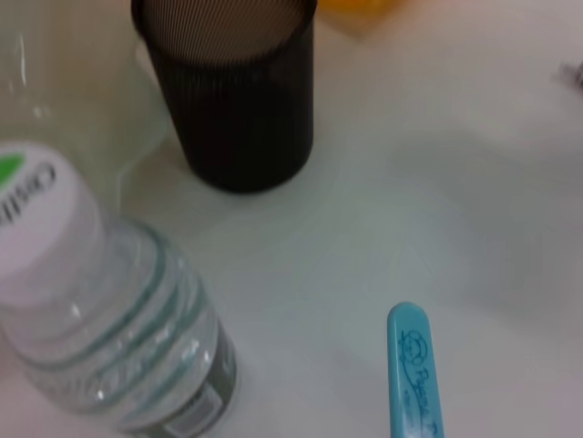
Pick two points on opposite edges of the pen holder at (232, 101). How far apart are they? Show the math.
Physical size ≈ 7.6 cm
Opposite edges: (163, 96), (312, 96)
Size in pixels = 312 - 163 = 149 px
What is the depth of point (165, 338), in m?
0.160
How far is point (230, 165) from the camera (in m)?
0.299
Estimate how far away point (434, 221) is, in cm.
30.8
